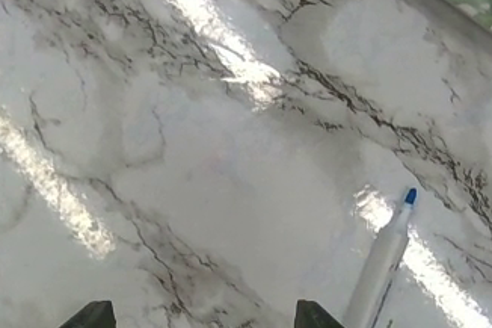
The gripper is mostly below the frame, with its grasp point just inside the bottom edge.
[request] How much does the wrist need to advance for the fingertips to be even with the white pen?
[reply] 74 millimetres.
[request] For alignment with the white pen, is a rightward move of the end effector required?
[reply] Yep.
